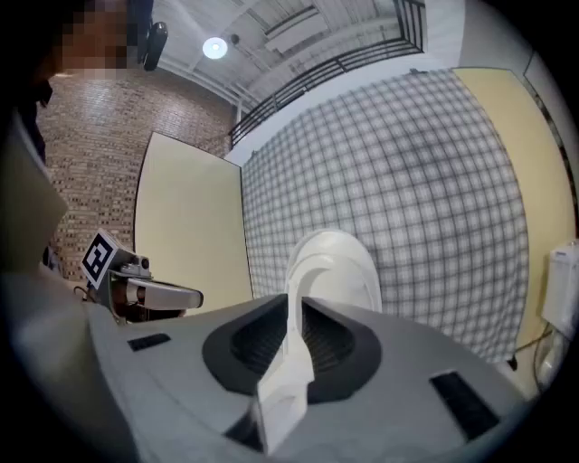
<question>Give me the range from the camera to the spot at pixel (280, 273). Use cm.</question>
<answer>93.1cm</answer>
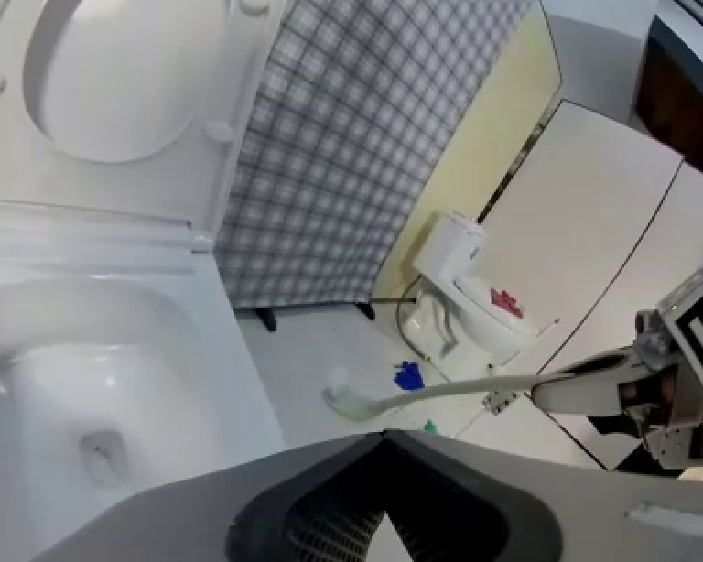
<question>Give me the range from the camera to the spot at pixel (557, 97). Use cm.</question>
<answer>135.7cm</answer>
